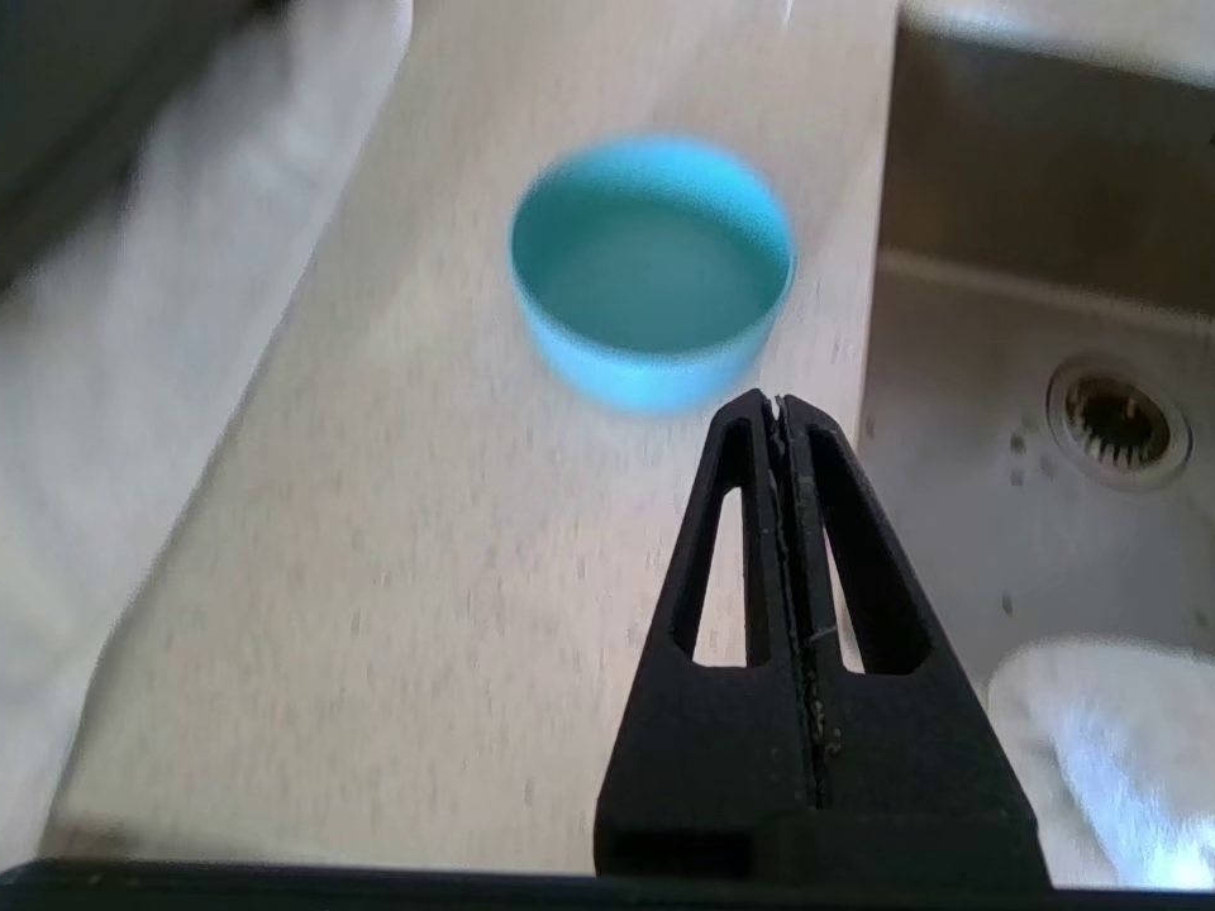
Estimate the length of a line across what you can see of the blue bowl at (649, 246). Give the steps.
True span ≈ 12.0 cm
Edge pixels: (623, 139), (690, 407)
Apparent span = √((690 − 623)² + (407 − 139)²) = 276 px
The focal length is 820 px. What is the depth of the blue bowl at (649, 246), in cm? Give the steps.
Depth = focal length × true span / apparent span = 820 × 12.0 / 276 = 35.7 cm
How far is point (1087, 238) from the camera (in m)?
0.549
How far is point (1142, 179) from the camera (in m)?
0.508
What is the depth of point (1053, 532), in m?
0.508
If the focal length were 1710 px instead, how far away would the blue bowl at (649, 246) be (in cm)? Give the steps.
Depth = focal length × true span / apparent span = 1710 × 12.0 / 276 = 74.3 cm
